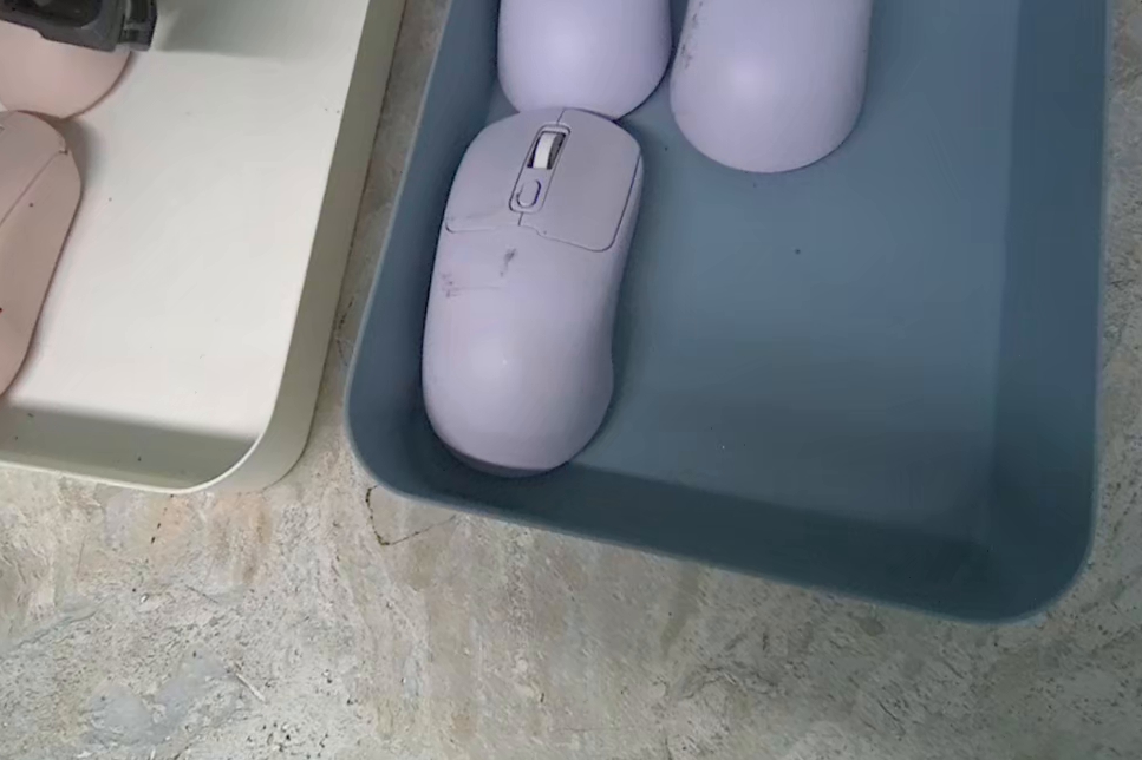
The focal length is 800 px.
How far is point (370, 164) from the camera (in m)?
0.292
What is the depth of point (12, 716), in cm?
25.7
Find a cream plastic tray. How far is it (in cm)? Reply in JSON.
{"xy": [167, 387], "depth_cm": 28.1}
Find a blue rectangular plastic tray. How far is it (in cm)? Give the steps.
Location: (852, 431)
Opposite edges: (417, 137), (1103, 157)
Size in the image = √((1103 − 417)² + (157 − 137)²) = 686 px
Real size ≈ 19.0 cm
Depth = focal length × real size / size in the image = 800 × 19.0 / 686 = 22.2 cm
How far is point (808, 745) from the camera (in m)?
0.217
